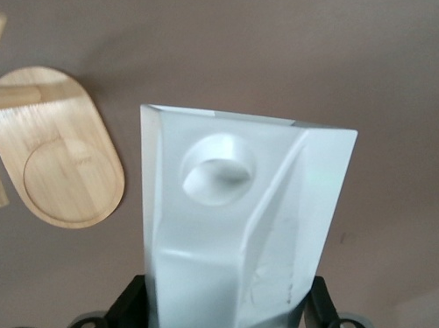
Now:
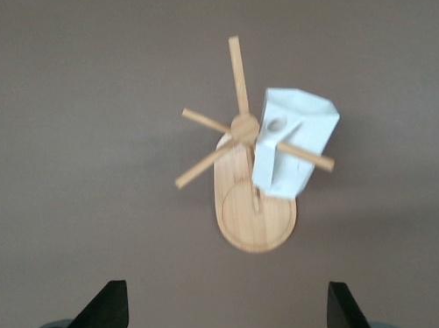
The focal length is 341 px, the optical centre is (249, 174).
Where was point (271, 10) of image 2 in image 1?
out of view
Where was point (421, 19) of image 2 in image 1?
out of view
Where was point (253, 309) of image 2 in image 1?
[109, 285]
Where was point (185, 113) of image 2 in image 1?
out of view
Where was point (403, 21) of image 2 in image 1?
out of view
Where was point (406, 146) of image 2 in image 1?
[238, 58]
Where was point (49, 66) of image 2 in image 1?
out of view
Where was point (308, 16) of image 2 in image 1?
out of view
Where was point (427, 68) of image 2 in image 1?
out of view
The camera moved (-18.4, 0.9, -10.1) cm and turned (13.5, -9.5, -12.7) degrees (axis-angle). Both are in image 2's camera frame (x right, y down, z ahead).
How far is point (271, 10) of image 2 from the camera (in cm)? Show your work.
Match in image 1: out of view, so can't triangulate
Depth ≈ 58.0 cm
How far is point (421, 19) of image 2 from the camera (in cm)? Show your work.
Match in image 1: out of view, so can't triangulate
Depth ≈ 57.4 cm
